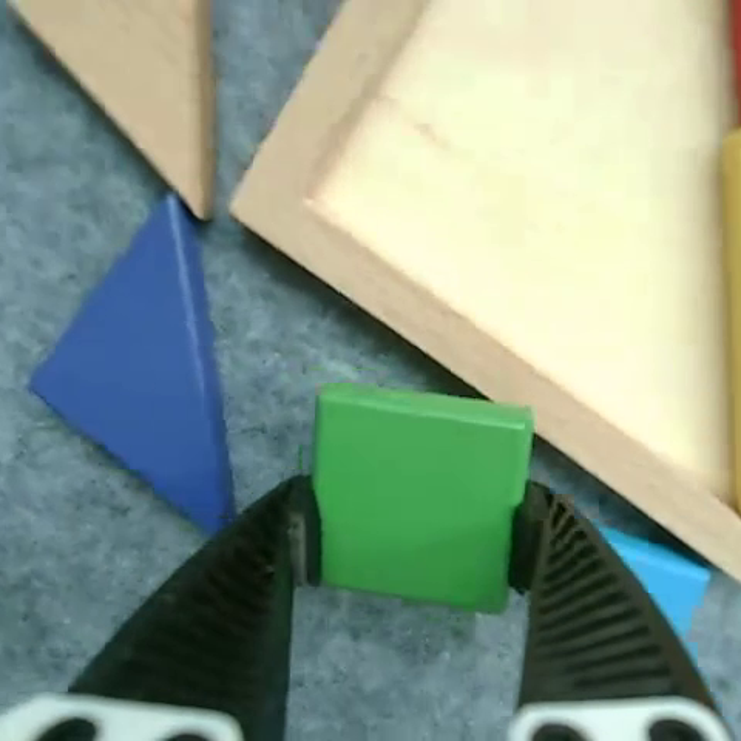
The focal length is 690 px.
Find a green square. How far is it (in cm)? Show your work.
Position in the image: (420, 494)
Edges: (400, 596), (429, 393)
Span in pixels = sqrt((429 - 400)**2 + (596 - 393)**2) = 205 px
Real span ~ 3.6 cm
Distance = focal length * real span / span in pixels = 690 * 3.6 / 205 = 12.1 cm
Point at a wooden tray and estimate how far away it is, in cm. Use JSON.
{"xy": [525, 186], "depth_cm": 12.1}
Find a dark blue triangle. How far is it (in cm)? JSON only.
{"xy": [141, 363], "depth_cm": 12.6}
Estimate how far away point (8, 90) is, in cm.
12.4
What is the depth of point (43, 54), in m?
0.122
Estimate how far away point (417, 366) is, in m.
0.133
